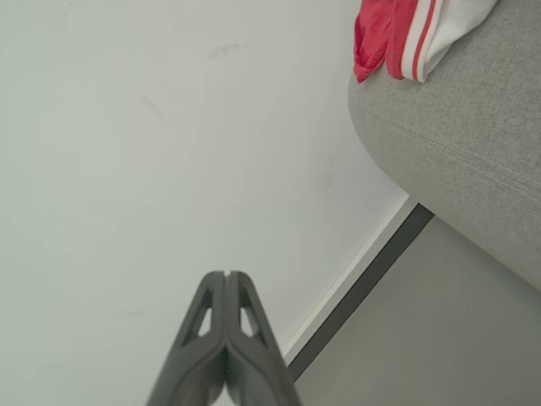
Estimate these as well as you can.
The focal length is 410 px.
So how far away from us is pixel <483, 150> in this picture? Roughly is fine. Tell me briefly.
That's 10 inches.
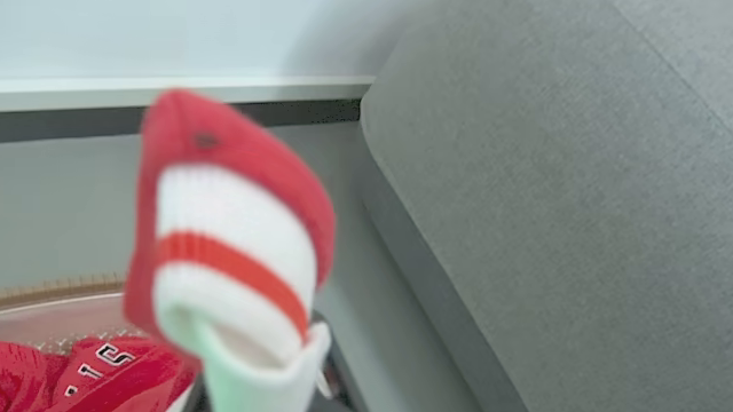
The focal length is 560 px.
So how far away from us is pixel <196, 71> in this picture? Roughly is fine. Tell me briefly.
That's 22 inches.
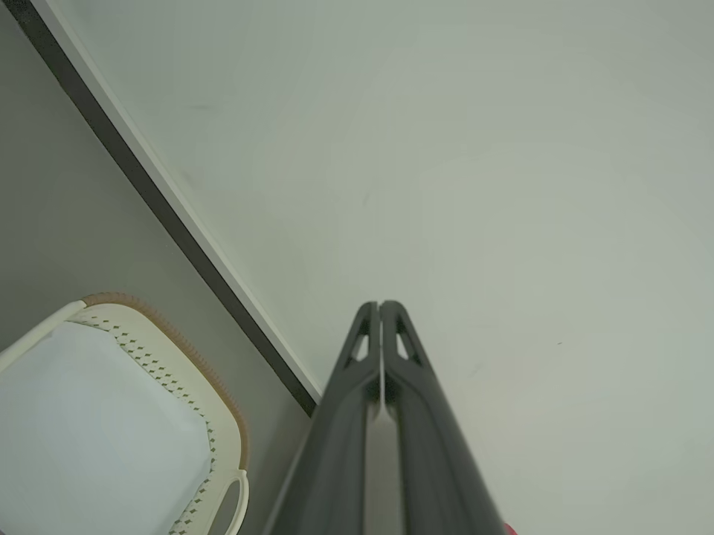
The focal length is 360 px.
So how far away from us is the basket seen at <223, 416> in this picture? Roughly is fine. Tell me briefly.
That's 20 inches.
